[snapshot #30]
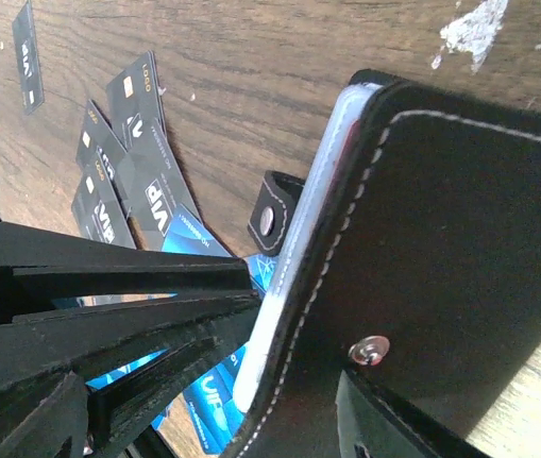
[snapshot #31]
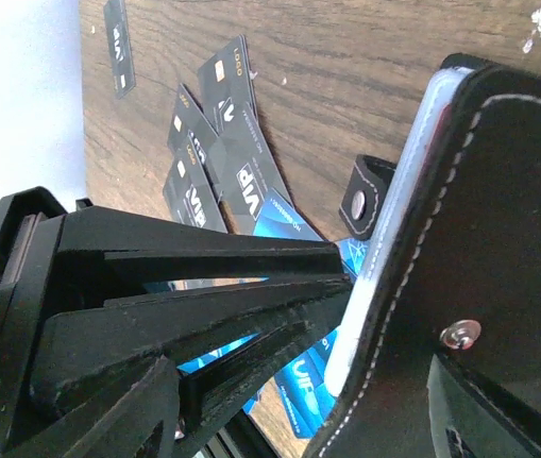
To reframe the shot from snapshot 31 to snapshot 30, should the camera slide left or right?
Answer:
right
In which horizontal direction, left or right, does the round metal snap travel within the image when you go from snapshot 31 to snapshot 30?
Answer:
left
